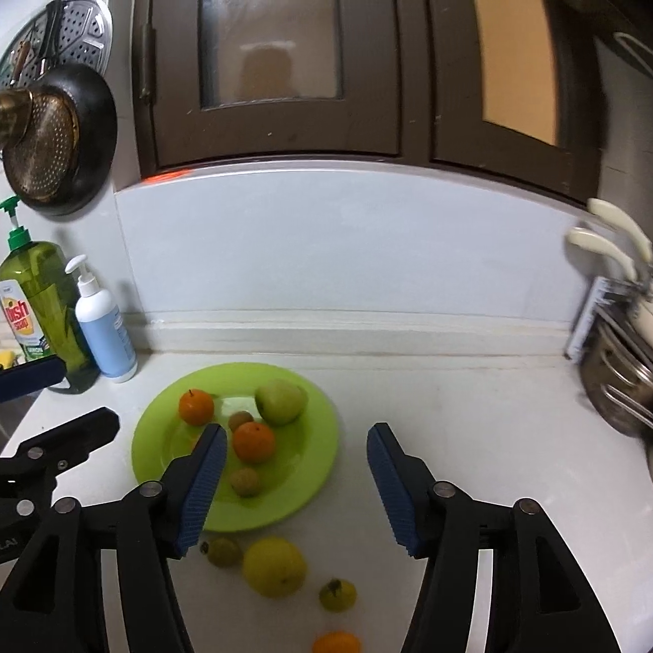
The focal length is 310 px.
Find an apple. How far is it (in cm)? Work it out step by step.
Position in the image: (281, 401)
Endpoints: (258, 412), (304, 390)
Span in the image = √((304 − 258)² + (412 − 390)²) = 51 px
Actual span ≈ 5.4 cm
Distance = focal length × actual span ÷ span in the image = 310 × 5.4 ÷ 51 = 32.8 cm
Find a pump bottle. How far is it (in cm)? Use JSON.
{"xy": [105, 332], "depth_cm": 34.5}
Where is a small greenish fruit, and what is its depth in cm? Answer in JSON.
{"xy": [222, 551], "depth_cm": 20.4}
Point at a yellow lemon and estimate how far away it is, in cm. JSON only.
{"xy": [274, 566], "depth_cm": 17.8}
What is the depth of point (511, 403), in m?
0.34
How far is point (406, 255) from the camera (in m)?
0.36
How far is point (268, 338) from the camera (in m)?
0.43
